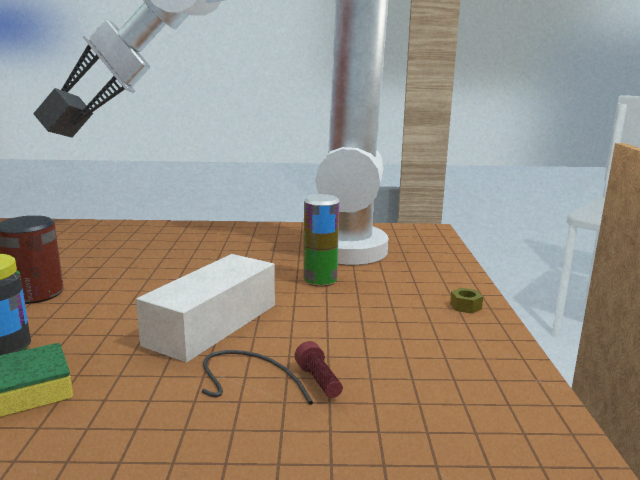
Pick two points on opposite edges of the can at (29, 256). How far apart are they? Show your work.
True span ≈ 12.1 cm
Edge pixels: (24, 216), (36, 302)
Apparent span = √((36 - 24)² + (302 - 216)²) = 87 px
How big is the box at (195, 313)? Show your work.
True span ≈ 19.5 cm
Edge pixels: (140, 340), (274, 277)
Apparent span = √((274 - 140)² + (340 - 277)²) = 148 px
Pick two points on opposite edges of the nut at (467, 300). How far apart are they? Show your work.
True span ≈ 4.4 cm
Edge pixels: (451, 298), (482, 303)
Apparent span = √((482 - 451)² + (303 - 298)²) = 31 px
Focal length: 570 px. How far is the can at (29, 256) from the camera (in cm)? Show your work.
Distance from the camera = focal length · true span / apparent span = 570 · 12.1 / 87 = 79.3 cm
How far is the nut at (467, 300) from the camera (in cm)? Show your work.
Distance from the camera = focal length · true span / apparent span = 570 · 4.4 / 31 = 80.9 cm
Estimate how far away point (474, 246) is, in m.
3.088
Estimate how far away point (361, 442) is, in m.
0.532
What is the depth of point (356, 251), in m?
0.950
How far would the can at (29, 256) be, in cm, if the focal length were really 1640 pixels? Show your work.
Distance from the camera = focal length · true span / apparent span = 1640 · 12.1 / 87 = 228.1 cm
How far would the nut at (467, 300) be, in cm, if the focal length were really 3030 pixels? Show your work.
Distance from the camera = focal length · true span / apparent span = 3030 · 4.4 / 31 = 430.1 cm
